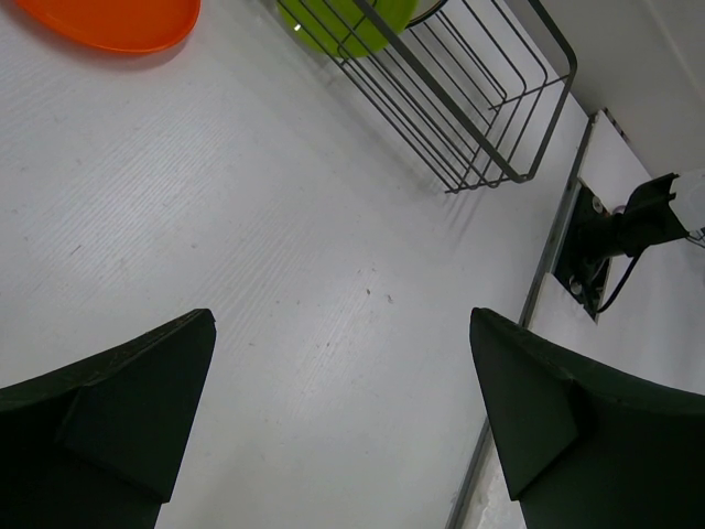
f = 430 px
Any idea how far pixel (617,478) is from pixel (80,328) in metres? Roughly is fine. The distance separating pixel (617,478) and pixel (80,328) is roughly 0.33 m.
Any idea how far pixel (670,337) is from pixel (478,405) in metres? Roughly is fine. The distance separating pixel (670,337) and pixel (478,405) is roughly 0.52 m.
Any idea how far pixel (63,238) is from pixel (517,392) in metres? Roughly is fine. The distance separating pixel (63,238) and pixel (517,392) is roughly 0.32 m.
